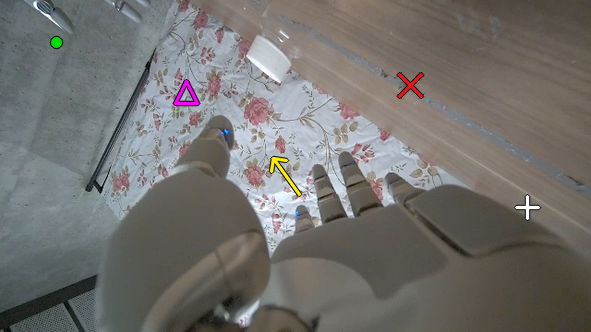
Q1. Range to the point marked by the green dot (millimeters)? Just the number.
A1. 629

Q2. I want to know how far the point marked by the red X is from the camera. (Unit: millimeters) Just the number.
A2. 232

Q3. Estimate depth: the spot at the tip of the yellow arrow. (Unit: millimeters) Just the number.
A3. 609

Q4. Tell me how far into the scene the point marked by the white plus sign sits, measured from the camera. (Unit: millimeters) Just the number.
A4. 319

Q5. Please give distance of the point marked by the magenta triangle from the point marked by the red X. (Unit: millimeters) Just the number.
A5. 724

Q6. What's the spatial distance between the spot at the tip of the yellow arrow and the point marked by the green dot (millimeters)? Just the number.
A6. 740

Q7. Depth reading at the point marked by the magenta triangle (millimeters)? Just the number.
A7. 726

